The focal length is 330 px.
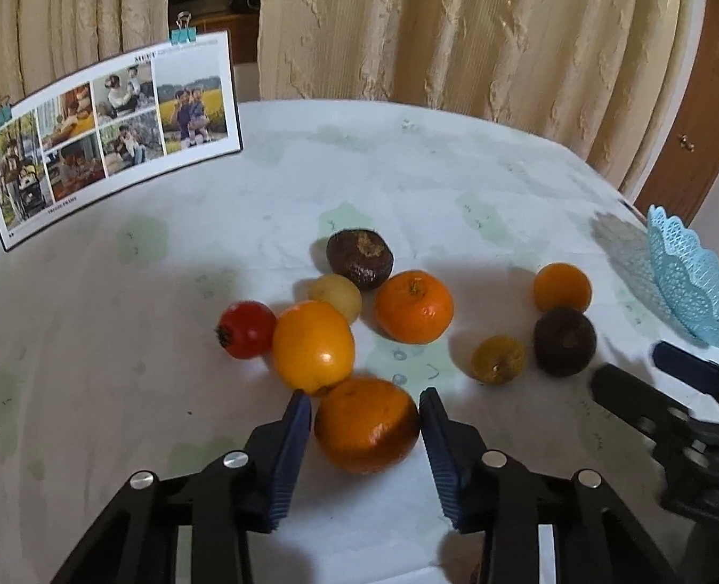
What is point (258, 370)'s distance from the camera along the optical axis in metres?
0.149

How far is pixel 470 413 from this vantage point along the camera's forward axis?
0.477ft

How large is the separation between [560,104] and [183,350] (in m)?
0.929

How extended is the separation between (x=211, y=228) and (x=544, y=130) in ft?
2.813

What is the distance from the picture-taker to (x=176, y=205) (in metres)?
0.237

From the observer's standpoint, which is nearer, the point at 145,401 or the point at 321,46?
the point at 145,401

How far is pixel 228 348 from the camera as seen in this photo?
0.142 meters

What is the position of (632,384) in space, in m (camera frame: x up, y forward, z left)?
(-0.036, 0.096, -0.112)

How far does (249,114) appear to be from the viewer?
0.354 meters

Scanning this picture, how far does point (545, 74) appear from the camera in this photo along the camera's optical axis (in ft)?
1.987

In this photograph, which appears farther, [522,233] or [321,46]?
[321,46]

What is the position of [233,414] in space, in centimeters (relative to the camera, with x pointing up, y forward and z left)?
(-5.4, 13.2, 5.7)

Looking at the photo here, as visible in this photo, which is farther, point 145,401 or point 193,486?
point 145,401

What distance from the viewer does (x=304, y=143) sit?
333 millimetres

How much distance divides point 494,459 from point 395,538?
68mm

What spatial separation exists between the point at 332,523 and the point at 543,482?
84 mm

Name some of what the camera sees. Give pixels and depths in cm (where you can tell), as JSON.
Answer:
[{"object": "photo calendar", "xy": [107, 132]}, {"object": "dark brown fruit", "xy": [361, 259], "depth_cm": 18.1}, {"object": "basket", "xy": [699, 282]}, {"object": "pale tablecloth", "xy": [102, 303], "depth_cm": 16.3}, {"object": "red tomato-like fruit", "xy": [246, 330], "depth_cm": 13.9}, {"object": "tangerine", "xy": [414, 307], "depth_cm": 15.2}]

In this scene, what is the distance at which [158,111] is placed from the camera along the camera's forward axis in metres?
0.242
